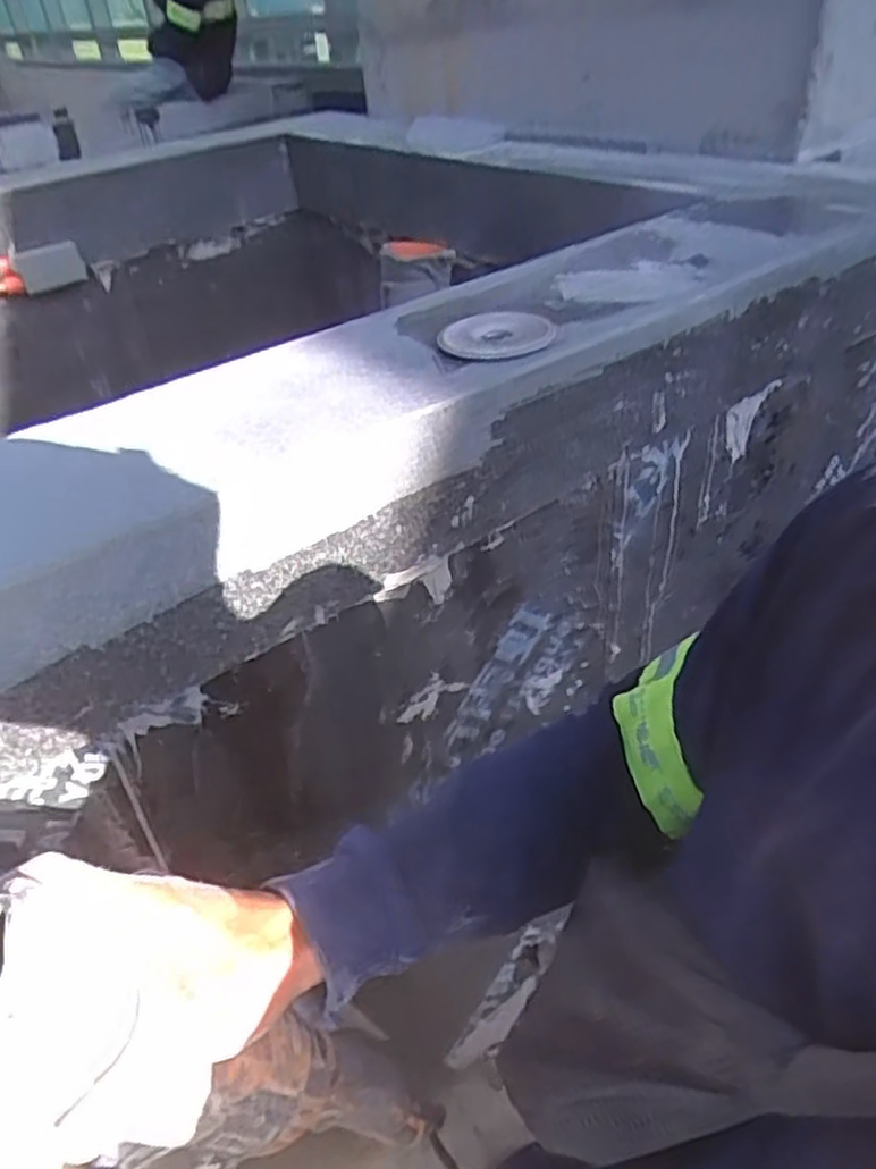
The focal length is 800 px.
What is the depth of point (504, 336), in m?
0.673
